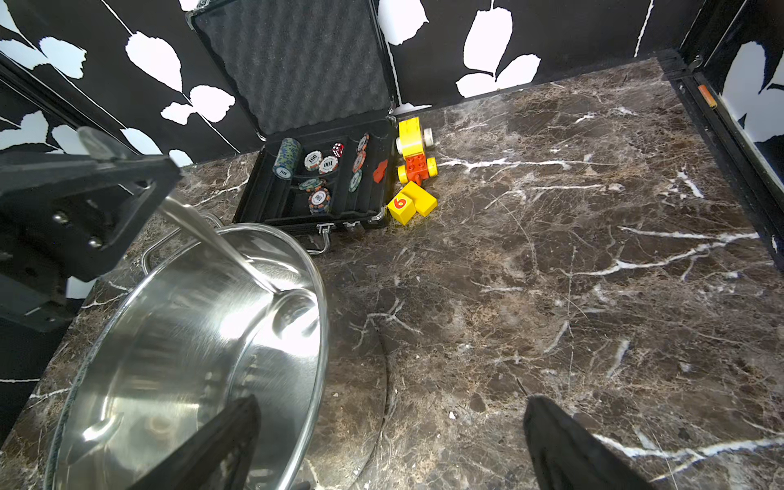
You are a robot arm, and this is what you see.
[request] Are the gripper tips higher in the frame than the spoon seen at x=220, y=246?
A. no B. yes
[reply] A
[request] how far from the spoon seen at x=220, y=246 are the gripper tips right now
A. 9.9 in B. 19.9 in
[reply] A
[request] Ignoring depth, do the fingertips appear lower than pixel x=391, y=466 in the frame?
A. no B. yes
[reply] A
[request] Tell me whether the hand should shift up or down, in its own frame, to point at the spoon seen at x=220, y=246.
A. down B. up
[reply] A
